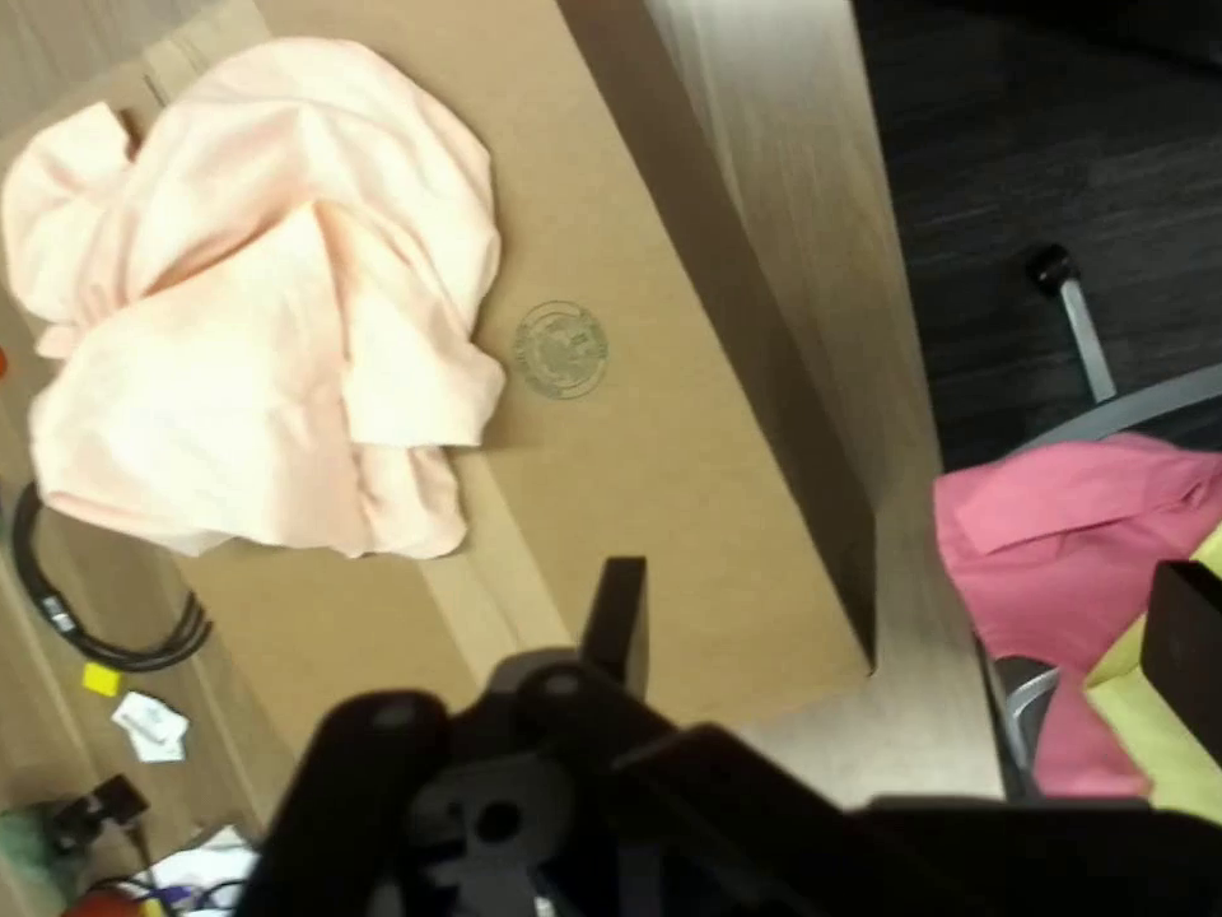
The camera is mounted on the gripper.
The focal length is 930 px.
- For a two-finger grasp, how wide is the peach shirt at (264, 330)?
A) 258mm
B) 183mm
- A) 258mm
- Guess how far the brown cardboard box is from the lens.
A) 486mm
B) 813mm
C) 1362mm
D) 2279mm
- A) 486mm
- Estimate, in the real 3D scene, the distance from the peach shirt at (264, 330) to the pink shirt at (1052, 548).
A) 379mm
B) 210mm
- A) 379mm
